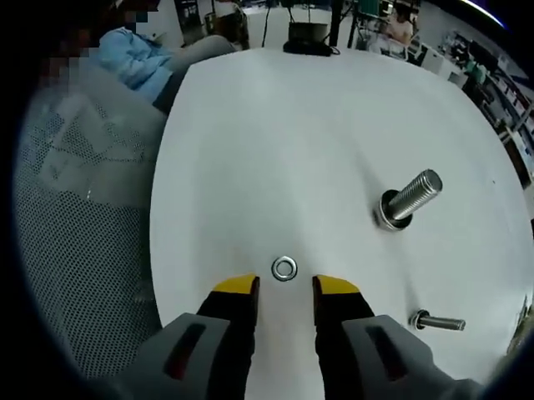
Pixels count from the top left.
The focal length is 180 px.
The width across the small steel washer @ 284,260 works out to 0.020 meters.
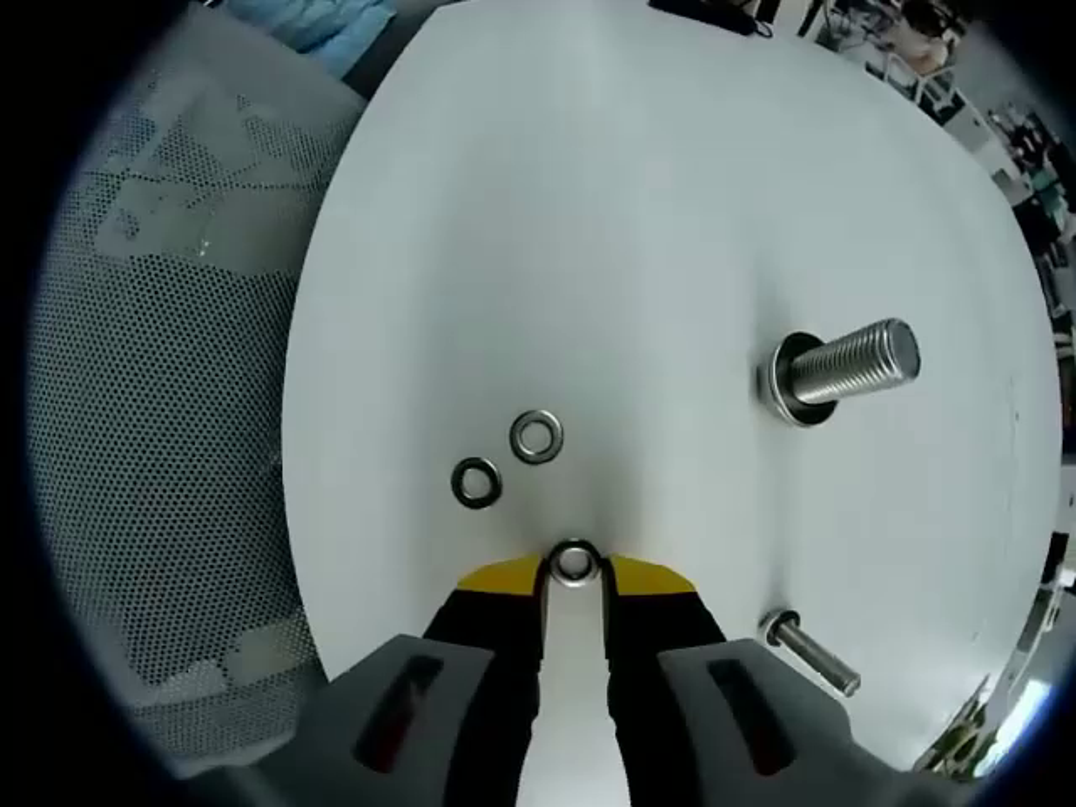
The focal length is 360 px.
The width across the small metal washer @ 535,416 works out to 0.019 meters.
